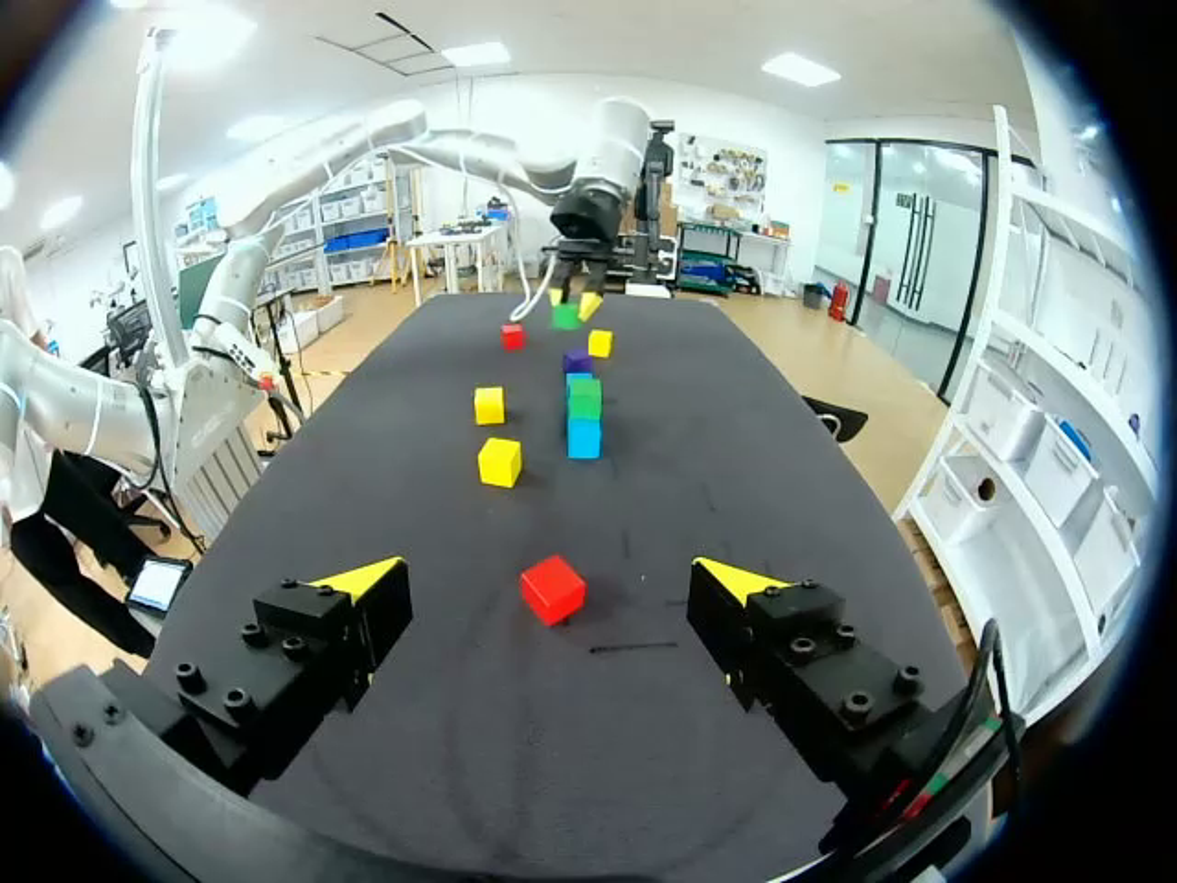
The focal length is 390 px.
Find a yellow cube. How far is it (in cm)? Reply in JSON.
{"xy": [501, 458], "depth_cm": 33.2}
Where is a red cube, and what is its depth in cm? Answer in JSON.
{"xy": [554, 589], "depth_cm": 22.6}
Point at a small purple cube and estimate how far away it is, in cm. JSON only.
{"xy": [578, 363], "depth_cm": 50.5}
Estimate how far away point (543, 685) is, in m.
0.198
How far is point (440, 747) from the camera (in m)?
0.157
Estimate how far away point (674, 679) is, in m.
0.199
